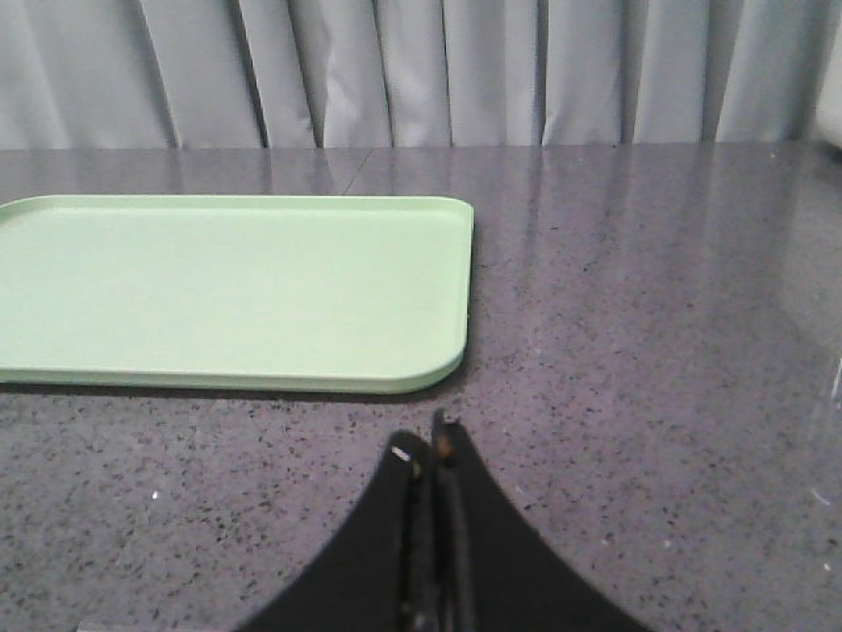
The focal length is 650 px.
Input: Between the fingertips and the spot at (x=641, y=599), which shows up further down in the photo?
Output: In the photo, the spot at (x=641, y=599) appears further down.
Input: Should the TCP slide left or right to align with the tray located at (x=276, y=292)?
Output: Going by the photo, left.
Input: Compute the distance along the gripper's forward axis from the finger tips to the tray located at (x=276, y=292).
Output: Approx. 0.266 m.
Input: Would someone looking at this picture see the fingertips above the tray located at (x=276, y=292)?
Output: No.
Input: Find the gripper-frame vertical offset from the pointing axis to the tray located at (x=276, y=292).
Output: Shift 0.061 m down.
